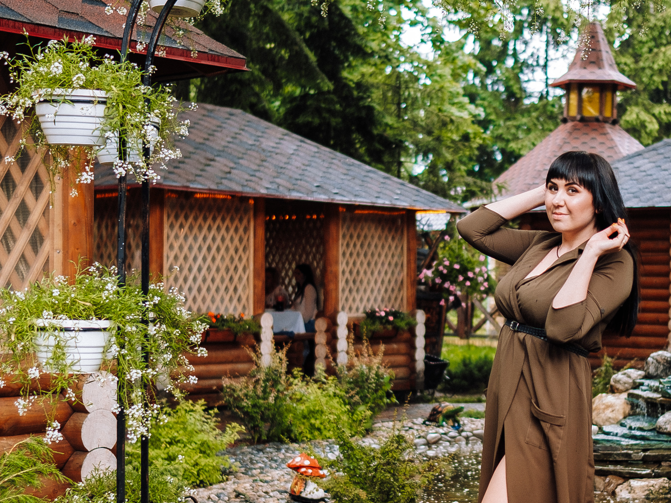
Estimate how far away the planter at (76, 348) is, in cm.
365.4
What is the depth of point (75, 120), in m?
3.62
